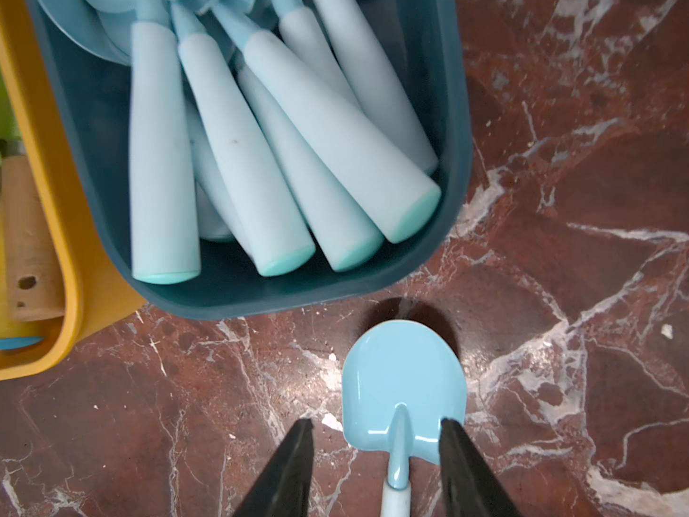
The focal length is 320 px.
How far away from the viewer does the spot at pixel column 485, row 378 sit (centimetres)? -> approximately 18.4 centimeters
If I'm looking through this camera, how far away is the spot at pixel column 18, row 188 (centimetres)? -> approximately 18.1 centimeters
How far away does the spot at pixel column 602, row 419 sit from the point where this was shot (centimetres)? -> approximately 16.9 centimeters
